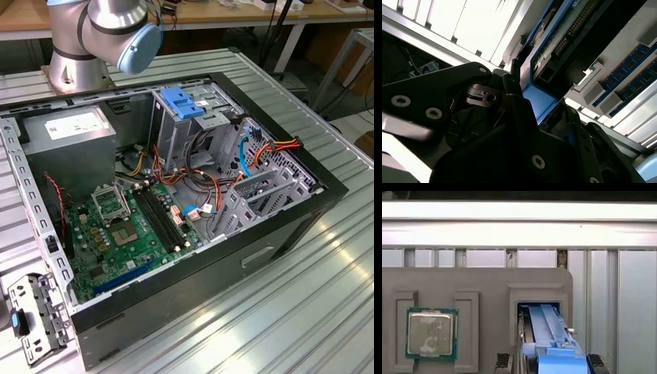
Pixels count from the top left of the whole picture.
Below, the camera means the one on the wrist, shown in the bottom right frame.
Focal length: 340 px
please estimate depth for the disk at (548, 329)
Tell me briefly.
The distance between the lens and the disk at (548, 329) is 16.7 cm.

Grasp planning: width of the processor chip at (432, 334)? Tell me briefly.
The processor chip at (432, 334) is roughly 3.6 cm across.

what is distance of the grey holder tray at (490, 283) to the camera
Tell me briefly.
The grey holder tray at (490, 283) sits 26.0 cm from the camera.

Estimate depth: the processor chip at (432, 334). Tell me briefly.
The processor chip at (432, 334) sits 24.5 cm from the camera.

